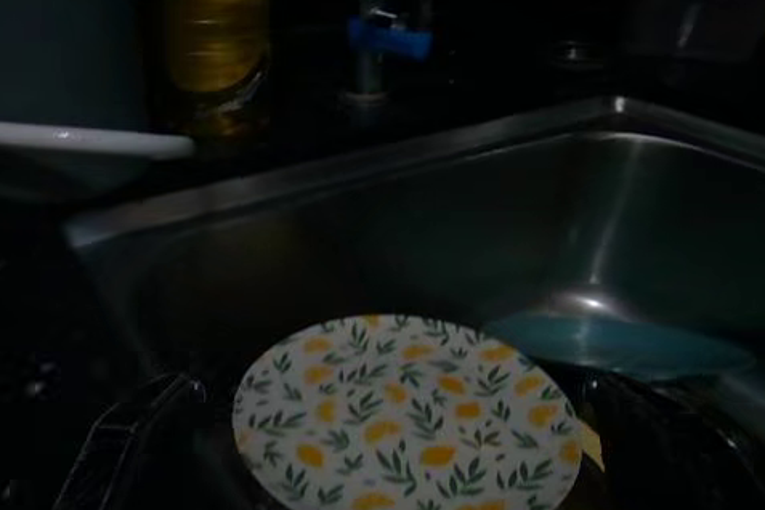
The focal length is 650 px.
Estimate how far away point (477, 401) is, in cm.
38.0
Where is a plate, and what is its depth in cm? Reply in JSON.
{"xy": [404, 430], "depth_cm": 35.5}
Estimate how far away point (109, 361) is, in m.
0.25
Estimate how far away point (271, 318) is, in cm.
46.0
